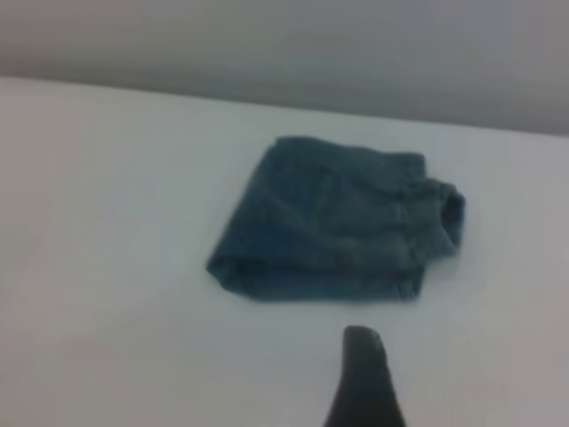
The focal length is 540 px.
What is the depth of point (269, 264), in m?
0.609
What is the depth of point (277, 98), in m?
0.918
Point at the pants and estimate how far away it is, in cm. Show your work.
Location: (339, 222)
Edges: (235, 211), (459, 245)
Apparent size = √((459 - 235)² + (245 - 211)²) = 227 px
Physical size ≈ 26.9 cm
Depth = focal length · physical size / apparent size = 540 · 26.9 / 227 = 64.0 cm
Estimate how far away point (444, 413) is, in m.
0.498
